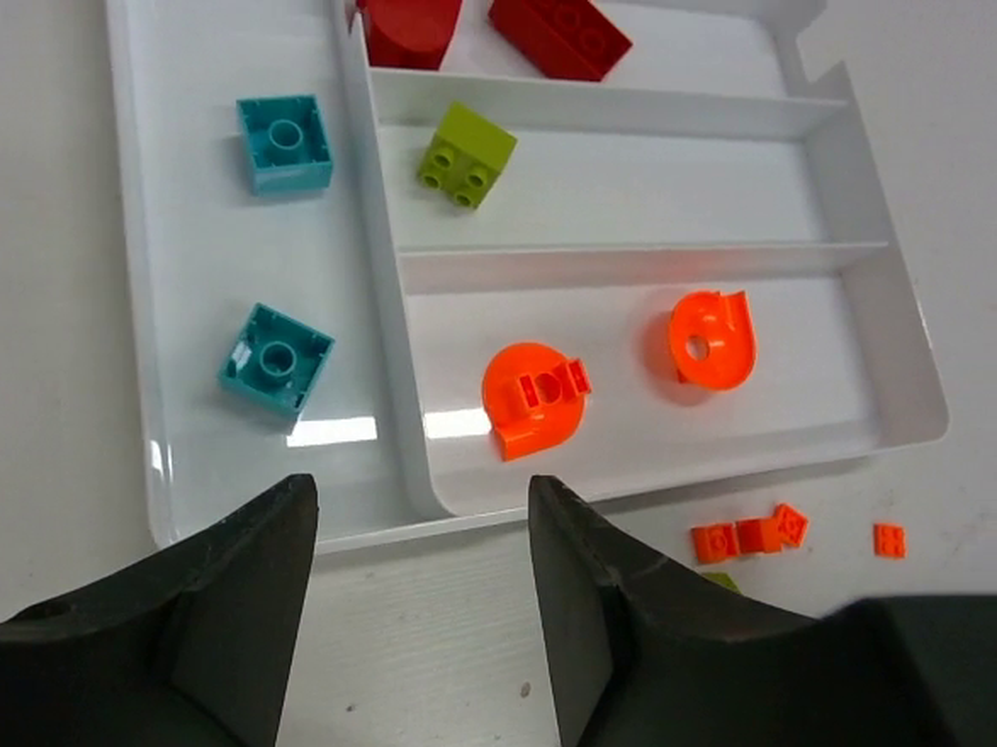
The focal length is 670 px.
<question>To push the lime green brick at [471, 148] closer to the translucent orange round lego at [712, 335], which way in the camera image should the gripper shove it, left or right?
A: right
B: left</question>
<answer>A</answer>
<question>Suppose two copies of the translucent orange round lego at [712, 335] slid sideways at the same speed in opposite directions. Which way, right or left, is the one that exits the photo first going?
A: right
B: left</question>
<answer>A</answer>
